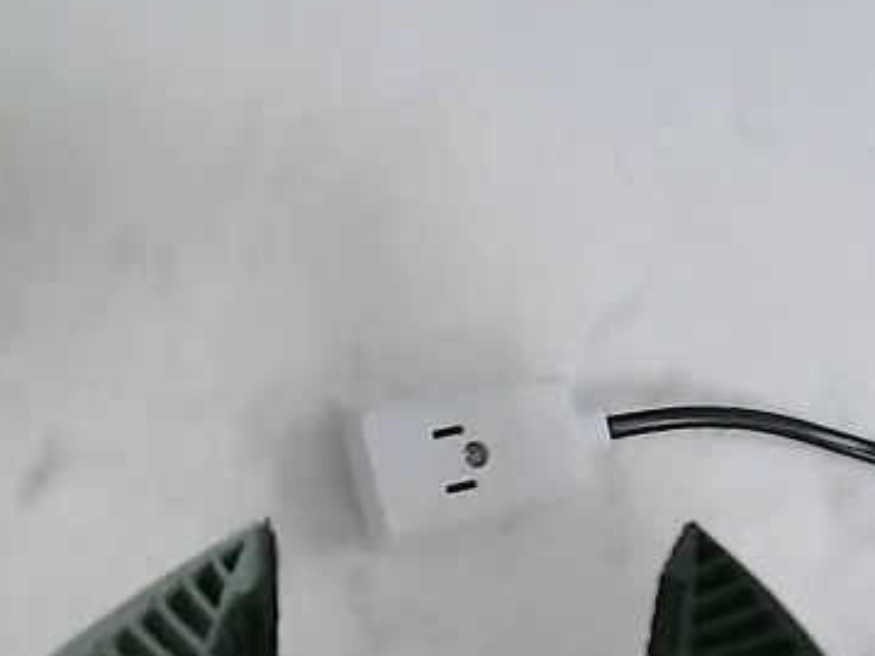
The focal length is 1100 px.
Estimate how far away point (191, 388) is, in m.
0.259
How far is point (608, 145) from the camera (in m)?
0.288
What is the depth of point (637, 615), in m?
0.260
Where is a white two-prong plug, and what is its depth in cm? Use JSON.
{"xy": [478, 457], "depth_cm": 25.2}
